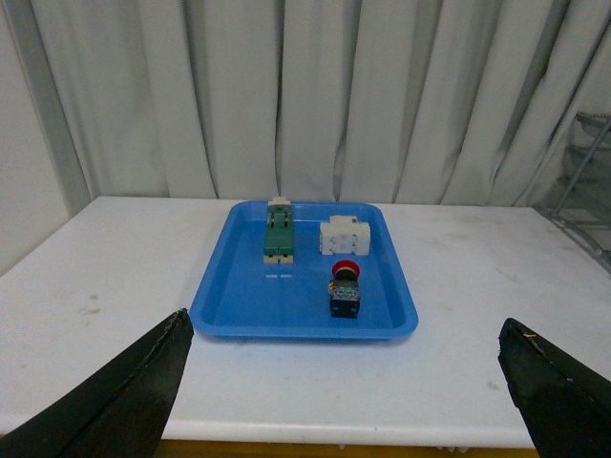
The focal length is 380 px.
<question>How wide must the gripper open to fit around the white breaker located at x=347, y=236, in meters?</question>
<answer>0.076 m</answer>
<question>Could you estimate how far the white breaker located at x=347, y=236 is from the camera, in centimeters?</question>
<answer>58.2 cm</answer>
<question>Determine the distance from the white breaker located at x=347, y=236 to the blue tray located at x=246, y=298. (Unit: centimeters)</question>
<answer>18.0 cm</answer>
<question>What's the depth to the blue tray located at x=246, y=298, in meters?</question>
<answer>0.507 m</answer>
